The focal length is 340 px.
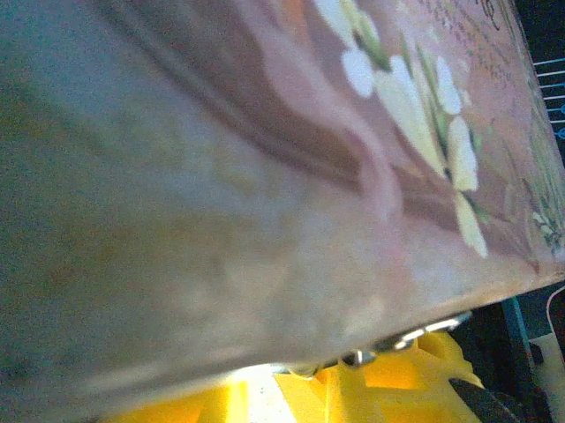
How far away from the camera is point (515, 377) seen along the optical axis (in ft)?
0.394

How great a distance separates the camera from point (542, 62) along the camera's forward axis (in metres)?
0.535

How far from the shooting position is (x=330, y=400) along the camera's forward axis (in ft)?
0.183

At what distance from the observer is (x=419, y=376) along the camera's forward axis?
61 millimetres

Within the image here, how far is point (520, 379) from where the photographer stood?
120 millimetres

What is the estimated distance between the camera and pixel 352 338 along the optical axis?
0.059 m

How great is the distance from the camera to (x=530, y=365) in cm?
12.3

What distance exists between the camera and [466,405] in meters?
0.053
